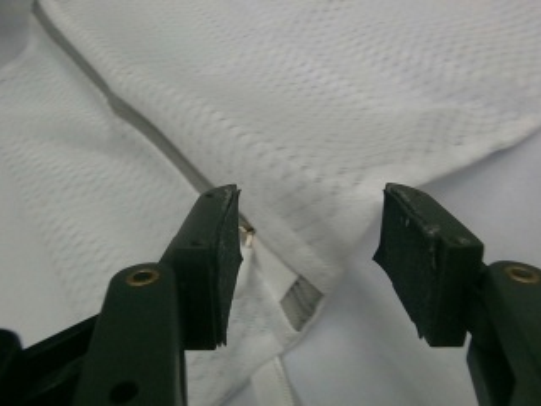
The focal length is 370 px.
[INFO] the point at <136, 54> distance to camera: 234 mm
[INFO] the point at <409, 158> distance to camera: 148 mm
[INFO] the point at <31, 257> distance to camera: 178 mm
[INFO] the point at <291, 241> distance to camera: 126 mm
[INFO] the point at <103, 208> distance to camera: 184 mm
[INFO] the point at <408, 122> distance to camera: 170 mm
